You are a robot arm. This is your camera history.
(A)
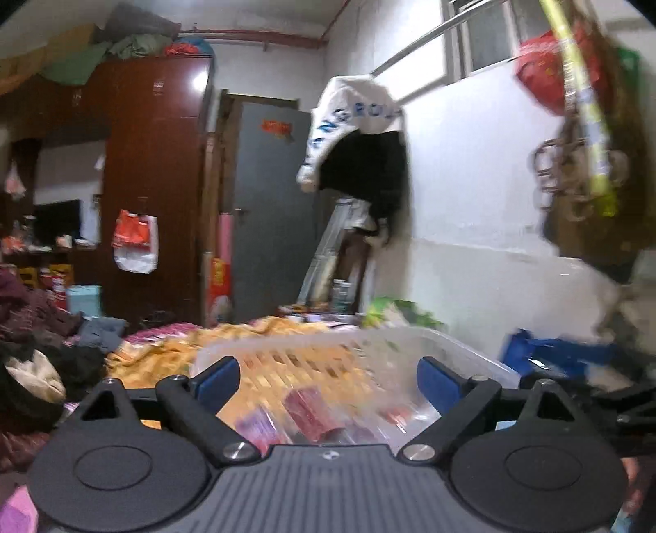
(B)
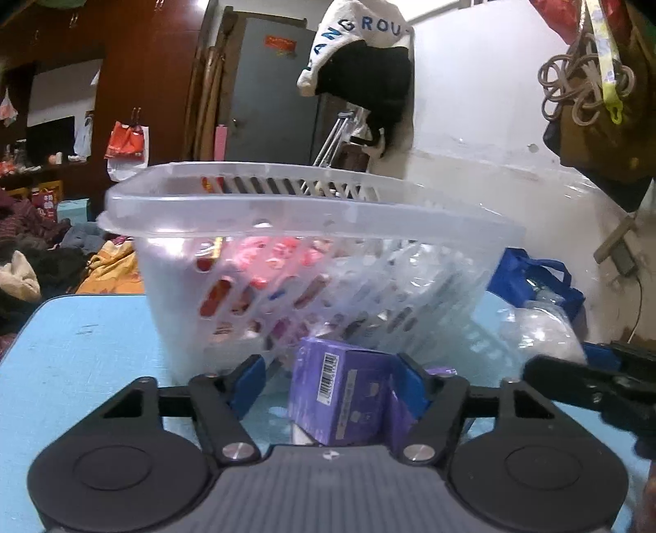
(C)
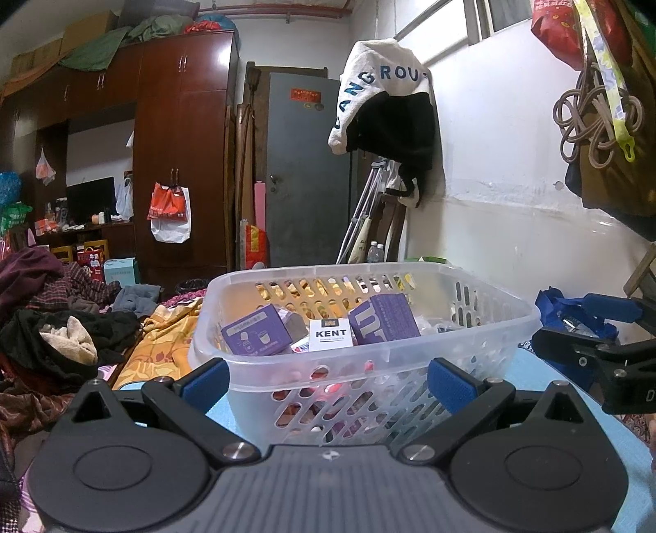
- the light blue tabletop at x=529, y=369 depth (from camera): 1.2 feet
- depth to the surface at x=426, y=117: 3.9 feet
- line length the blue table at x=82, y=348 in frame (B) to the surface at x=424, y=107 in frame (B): 4.4 feet
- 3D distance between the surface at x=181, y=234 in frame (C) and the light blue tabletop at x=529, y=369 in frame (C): 7.6 feet
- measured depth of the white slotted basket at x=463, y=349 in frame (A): 1.1 feet
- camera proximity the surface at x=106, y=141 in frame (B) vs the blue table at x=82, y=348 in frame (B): the blue table at x=82, y=348 in frame (B)
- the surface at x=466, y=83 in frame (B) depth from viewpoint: 2.7 feet
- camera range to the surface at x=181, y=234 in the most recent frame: 7.0 feet
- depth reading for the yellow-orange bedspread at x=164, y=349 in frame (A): 3.4 feet
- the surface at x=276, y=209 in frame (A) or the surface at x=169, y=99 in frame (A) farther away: the surface at x=276, y=209 in frame (A)
